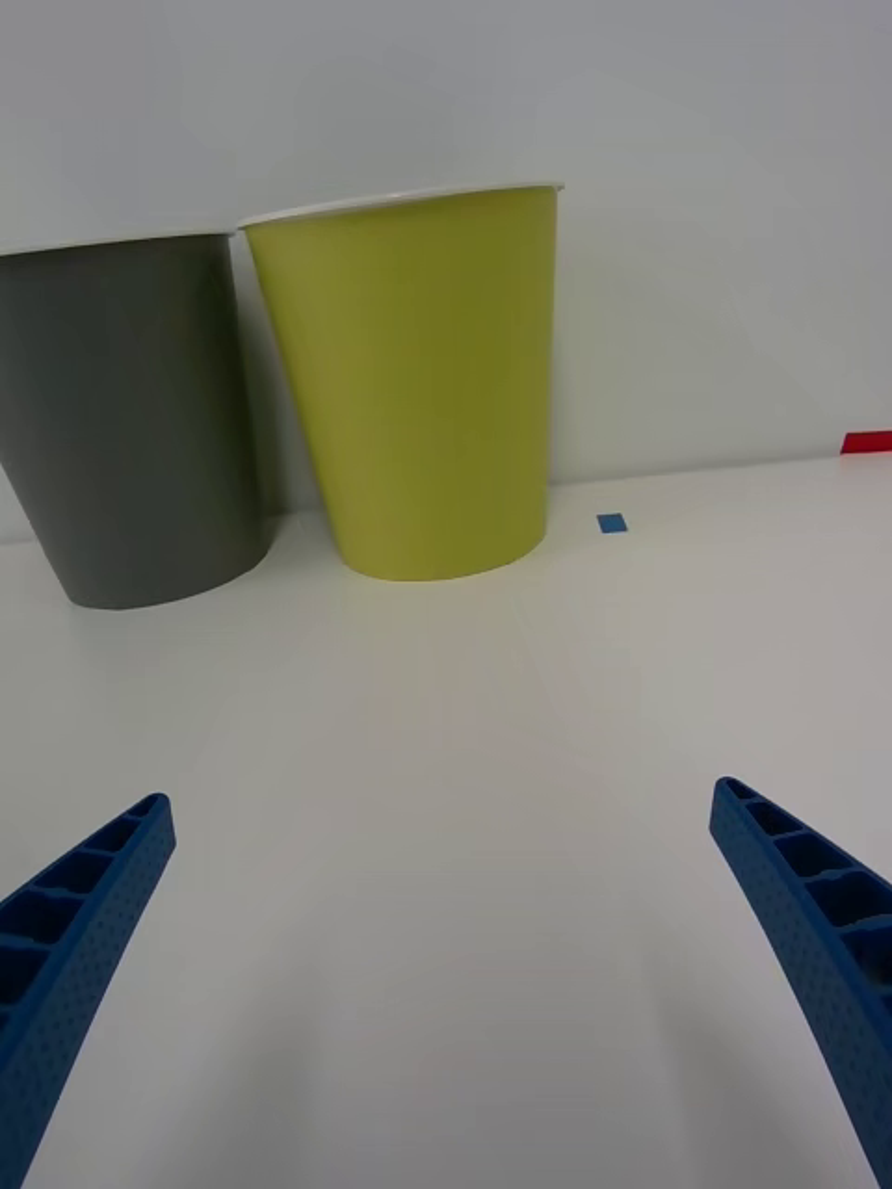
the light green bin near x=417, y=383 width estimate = 17 centimetres
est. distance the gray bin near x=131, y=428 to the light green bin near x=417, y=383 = 18 centimetres
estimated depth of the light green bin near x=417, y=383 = 42 centimetres
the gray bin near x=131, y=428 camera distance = 45 centimetres
